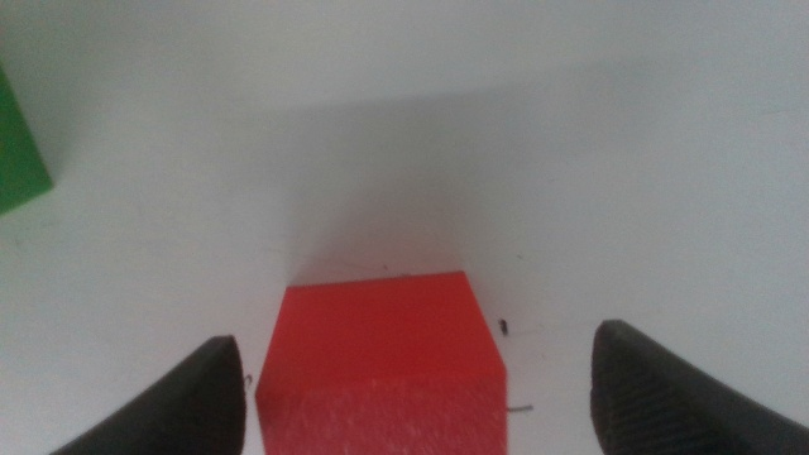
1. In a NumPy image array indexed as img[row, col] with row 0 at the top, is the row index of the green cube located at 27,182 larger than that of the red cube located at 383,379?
no
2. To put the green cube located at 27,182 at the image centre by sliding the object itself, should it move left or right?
right
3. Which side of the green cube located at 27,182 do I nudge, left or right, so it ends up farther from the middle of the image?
right
